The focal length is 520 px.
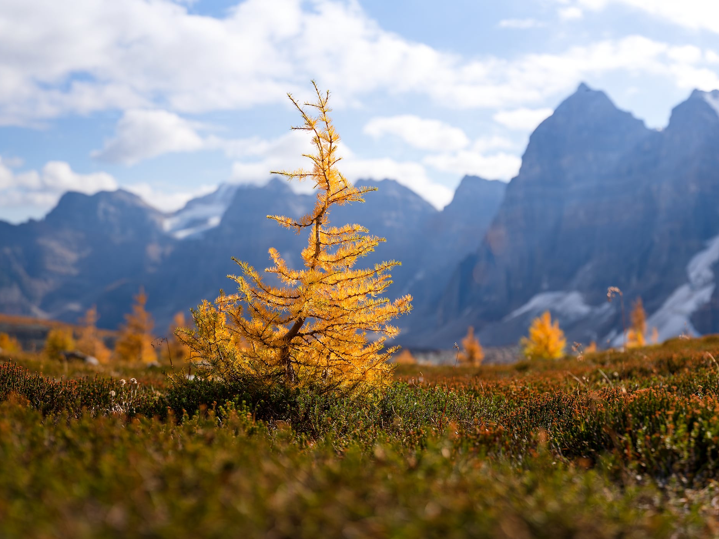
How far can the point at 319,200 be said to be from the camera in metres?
7.18

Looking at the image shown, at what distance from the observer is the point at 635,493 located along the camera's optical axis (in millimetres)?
3337

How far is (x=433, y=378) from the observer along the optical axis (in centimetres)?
1133

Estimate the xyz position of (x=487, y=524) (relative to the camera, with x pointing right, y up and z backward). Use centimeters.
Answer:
(56, -113, -227)

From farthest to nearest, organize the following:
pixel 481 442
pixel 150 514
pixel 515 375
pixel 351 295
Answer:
1. pixel 515 375
2. pixel 351 295
3. pixel 481 442
4. pixel 150 514

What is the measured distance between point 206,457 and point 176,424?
10.0 ft

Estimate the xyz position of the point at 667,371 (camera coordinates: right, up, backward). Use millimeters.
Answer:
(5718, -1898, -9434)

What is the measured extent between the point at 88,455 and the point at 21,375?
5445 mm

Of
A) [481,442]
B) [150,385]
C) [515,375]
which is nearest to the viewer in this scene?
[481,442]

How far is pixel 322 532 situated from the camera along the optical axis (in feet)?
7.30

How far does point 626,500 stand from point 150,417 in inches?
201

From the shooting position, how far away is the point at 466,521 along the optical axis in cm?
239

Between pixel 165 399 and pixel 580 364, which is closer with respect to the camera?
pixel 165 399

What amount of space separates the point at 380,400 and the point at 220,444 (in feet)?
12.6

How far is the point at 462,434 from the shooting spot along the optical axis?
17.1 ft

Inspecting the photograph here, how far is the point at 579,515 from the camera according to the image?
2617mm

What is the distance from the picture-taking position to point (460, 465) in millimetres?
3653

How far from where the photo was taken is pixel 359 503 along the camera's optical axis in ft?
8.04

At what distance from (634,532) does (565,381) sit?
7.21 m

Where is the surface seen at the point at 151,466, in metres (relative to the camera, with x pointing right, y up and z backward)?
(-1.11, -1.05, -2.78)

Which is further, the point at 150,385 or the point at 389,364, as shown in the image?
the point at 150,385

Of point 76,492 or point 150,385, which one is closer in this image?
point 76,492

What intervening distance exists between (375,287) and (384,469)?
404 cm
